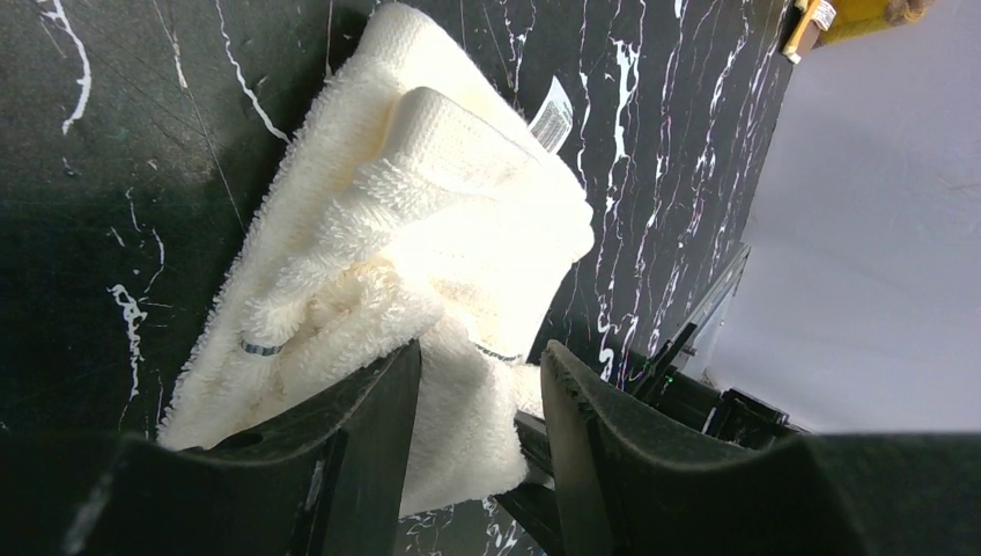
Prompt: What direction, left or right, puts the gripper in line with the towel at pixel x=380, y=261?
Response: Hmm, left.

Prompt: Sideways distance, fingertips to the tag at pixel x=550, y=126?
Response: 2.8 cm to the right, roughly.

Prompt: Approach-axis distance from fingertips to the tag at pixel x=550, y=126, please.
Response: About 9.2 cm along the axis.

